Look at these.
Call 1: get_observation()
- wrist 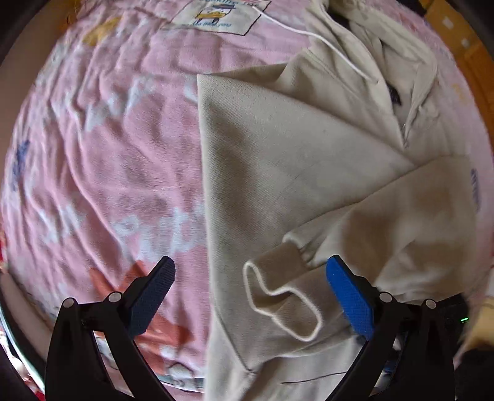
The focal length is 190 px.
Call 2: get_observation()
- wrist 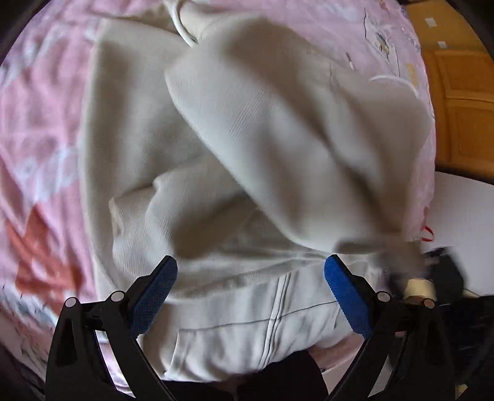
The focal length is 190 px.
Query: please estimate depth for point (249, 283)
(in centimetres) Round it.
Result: 18cm
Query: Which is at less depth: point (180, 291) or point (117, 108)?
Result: Point (117, 108)
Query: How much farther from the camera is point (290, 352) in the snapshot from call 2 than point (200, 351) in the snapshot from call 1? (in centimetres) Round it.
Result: 8cm
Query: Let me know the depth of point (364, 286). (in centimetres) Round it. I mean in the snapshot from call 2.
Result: 7cm
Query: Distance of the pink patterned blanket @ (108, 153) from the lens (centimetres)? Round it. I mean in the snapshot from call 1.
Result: 19cm
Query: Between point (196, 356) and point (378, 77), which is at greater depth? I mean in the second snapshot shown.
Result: Point (378, 77)
